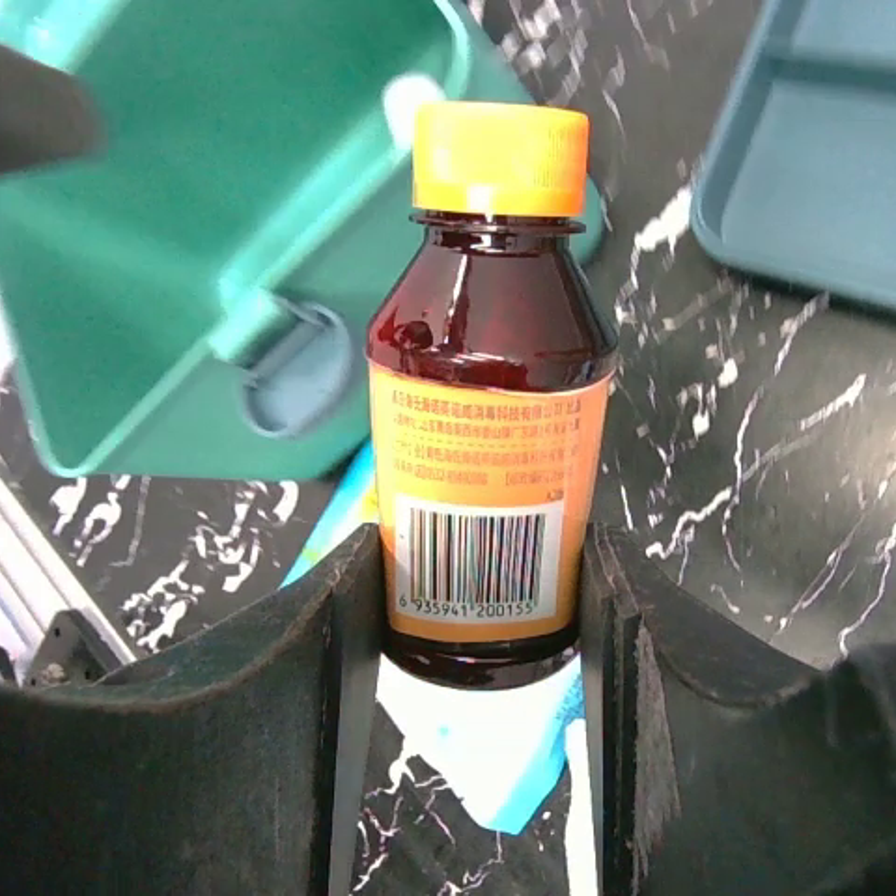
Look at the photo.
Exceeds 1.7 centimetres in width: the brown bottle at 486,411? True or false?
Answer:
True.
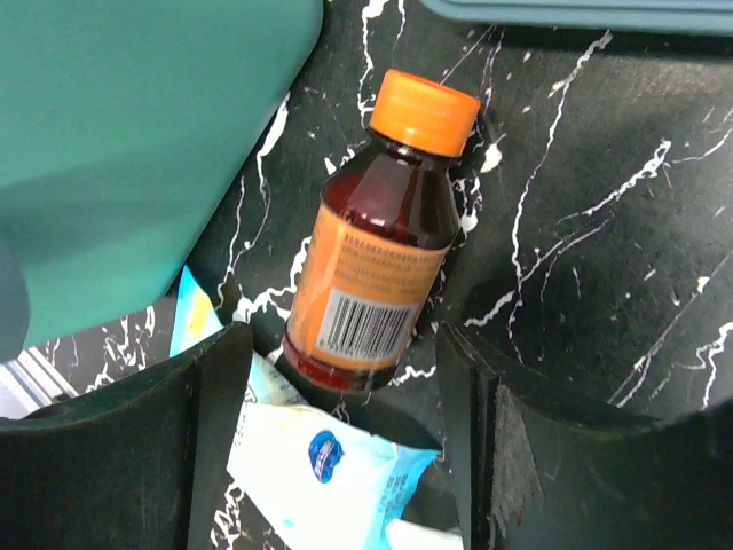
Exceeds 2 centimetres in width: the amber bottle at 378,269? True or false?
Answer:
True.
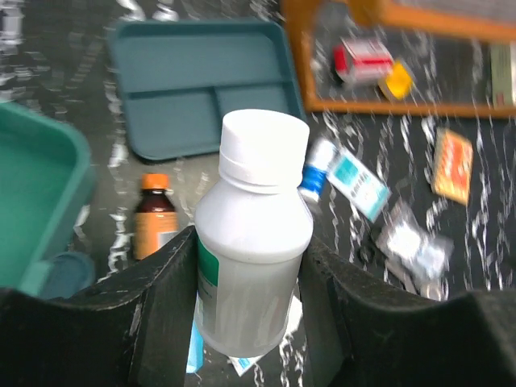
Exceeds 1.8 centimetres in width: the white plastic bottle at 254,242? True or false?
Answer:
True.
